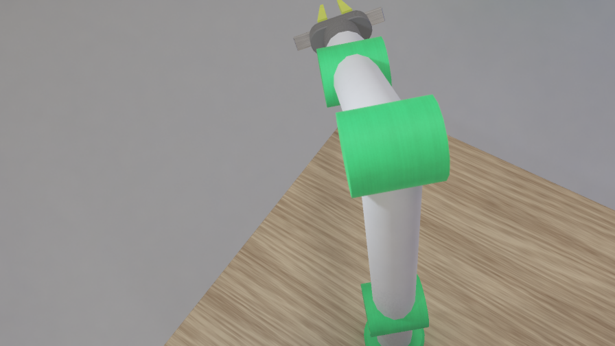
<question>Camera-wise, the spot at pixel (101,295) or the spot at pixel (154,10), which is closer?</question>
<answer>The spot at pixel (101,295).</answer>
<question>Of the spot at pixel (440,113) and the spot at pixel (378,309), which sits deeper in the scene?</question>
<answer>Probably the spot at pixel (378,309).</answer>
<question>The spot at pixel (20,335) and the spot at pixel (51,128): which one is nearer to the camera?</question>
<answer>It's the spot at pixel (20,335).</answer>
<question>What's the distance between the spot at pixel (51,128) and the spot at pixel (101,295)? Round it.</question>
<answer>Straight line: 0.7 m.</answer>
